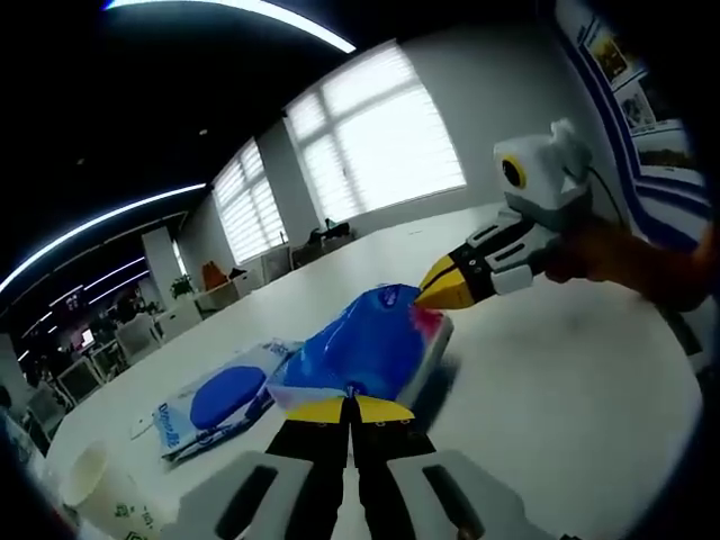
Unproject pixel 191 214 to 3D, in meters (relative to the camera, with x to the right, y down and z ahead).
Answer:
(-4.406, -1.907, 5.058)

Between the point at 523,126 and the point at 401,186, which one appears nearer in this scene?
the point at 523,126

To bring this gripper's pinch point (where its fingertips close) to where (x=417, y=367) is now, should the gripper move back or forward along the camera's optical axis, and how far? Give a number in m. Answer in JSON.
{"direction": "forward", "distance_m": 0.030}

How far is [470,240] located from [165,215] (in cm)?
606.5

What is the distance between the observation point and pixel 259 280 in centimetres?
338.6

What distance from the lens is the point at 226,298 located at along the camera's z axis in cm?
313.6

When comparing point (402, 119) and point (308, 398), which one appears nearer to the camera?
point (308, 398)

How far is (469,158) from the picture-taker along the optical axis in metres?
1.952

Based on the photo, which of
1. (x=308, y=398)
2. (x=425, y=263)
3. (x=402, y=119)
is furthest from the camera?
(x=402, y=119)

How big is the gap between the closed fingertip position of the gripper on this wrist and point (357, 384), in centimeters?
0.8

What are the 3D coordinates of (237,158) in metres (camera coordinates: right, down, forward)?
(-2.332, -2.510, 3.780)

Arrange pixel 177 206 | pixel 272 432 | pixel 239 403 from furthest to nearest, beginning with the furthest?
pixel 177 206 > pixel 239 403 > pixel 272 432

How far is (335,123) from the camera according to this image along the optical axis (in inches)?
102.14

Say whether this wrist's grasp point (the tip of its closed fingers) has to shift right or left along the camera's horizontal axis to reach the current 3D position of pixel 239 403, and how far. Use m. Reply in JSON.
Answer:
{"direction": "left", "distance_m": 0.125}

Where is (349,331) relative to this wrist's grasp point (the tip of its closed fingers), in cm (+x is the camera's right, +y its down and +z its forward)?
(-0.2, -2.0, 3.0)

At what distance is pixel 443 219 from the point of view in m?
1.207

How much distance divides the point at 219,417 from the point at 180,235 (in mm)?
7210

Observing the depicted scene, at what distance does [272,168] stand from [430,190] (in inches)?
101.96

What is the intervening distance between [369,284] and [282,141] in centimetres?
363.4

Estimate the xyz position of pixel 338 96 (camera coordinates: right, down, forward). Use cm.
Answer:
(-24.0, -249.5, 239.9)

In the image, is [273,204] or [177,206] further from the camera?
[177,206]

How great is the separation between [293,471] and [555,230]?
0.205 metres

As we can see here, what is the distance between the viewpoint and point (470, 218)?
0.971 metres

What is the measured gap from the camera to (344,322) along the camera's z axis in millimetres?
159

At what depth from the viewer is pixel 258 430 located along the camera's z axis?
184mm

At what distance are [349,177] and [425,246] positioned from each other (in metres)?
2.485

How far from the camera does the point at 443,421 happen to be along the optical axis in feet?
0.466
